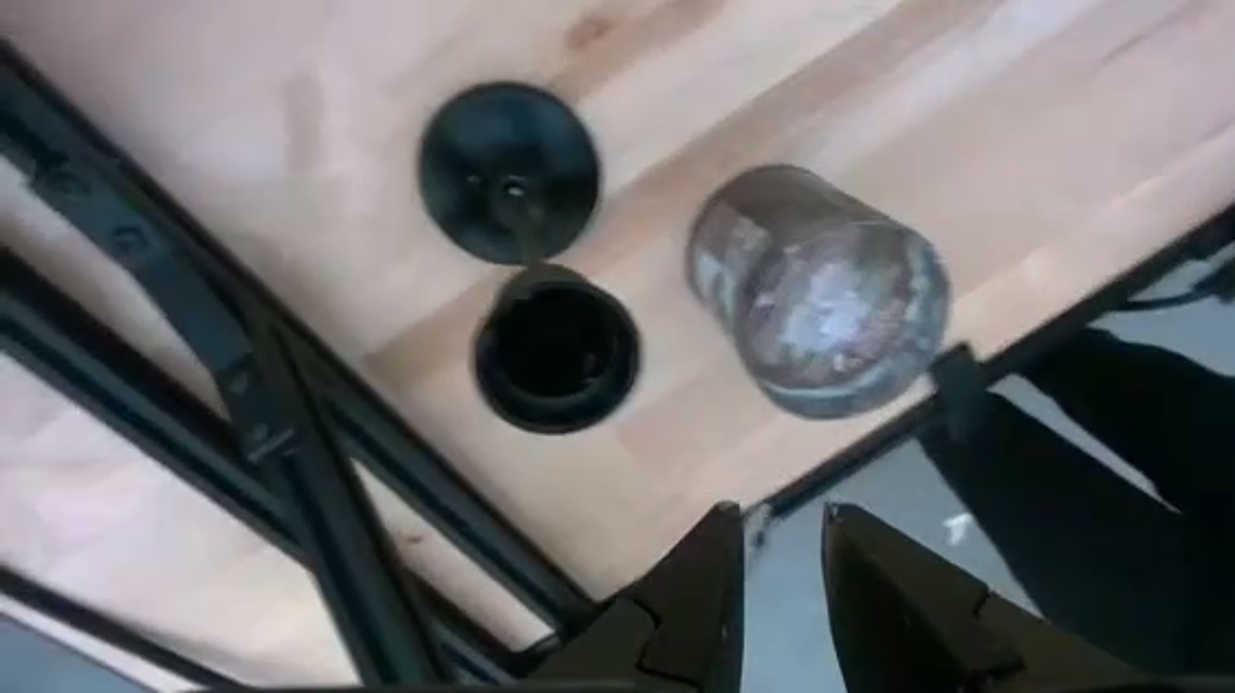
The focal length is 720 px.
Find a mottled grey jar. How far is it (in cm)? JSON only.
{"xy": [820, 287], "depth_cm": 24.5}
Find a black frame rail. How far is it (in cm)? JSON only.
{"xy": [243, 377], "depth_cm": 25.7}
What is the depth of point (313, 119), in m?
0.26
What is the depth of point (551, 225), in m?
0.29
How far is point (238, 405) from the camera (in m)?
0.26
